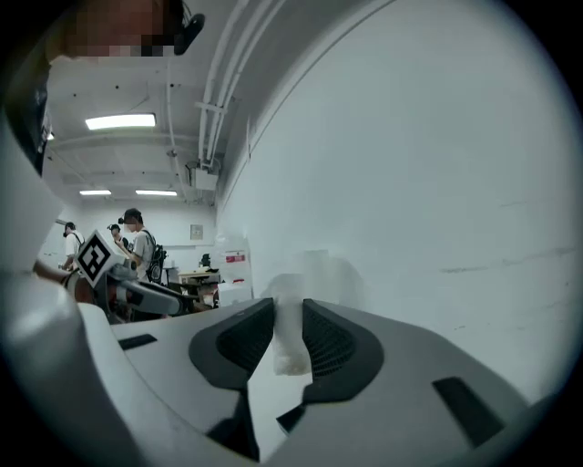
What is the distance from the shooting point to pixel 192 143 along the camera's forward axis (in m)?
2.389

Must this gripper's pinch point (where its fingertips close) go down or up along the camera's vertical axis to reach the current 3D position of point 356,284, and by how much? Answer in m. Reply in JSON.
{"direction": "down", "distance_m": 0.112}

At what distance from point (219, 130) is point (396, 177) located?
222.4 cm

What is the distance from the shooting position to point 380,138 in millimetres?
316

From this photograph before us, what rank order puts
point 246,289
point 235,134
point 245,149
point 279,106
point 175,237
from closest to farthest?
point 279,106, point 246,289, point 245,149, point 235,134, point 175,237

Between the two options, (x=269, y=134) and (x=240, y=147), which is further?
(x=240, y=147)

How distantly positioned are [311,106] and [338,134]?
0.295 m

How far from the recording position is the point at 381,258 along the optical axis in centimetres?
33.4

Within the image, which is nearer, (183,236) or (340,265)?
(340,265)

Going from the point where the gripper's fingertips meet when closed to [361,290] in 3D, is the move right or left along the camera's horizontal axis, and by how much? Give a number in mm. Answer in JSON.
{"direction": "right", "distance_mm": 221}

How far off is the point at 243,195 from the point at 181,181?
3.288 meters

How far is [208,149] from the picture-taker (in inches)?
74.82

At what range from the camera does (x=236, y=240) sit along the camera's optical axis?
1.270 meters

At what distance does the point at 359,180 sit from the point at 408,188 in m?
0.149

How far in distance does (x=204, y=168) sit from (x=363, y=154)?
3.338m

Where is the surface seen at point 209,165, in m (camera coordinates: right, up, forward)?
(-1.649, 1.319, 2.361)

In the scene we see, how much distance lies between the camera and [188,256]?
4656 mm

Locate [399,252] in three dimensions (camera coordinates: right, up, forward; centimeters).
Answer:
(27.2, -5.2, 29.4)

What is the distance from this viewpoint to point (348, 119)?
1.295 feet

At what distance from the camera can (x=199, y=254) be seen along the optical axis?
16.162 feet

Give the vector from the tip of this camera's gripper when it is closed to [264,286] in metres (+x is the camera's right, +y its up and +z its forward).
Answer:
(-0.196, -0.363, 0.877)

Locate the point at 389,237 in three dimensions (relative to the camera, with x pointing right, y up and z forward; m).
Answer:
(0.256, -0.016, 0.317)

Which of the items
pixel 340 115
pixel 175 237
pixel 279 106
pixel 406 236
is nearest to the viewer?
pixel 406 236

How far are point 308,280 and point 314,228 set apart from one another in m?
0.239

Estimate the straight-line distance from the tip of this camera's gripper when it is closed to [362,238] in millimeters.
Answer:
355

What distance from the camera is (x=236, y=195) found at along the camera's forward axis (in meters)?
1.831

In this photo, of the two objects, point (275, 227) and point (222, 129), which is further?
point (222, 129)
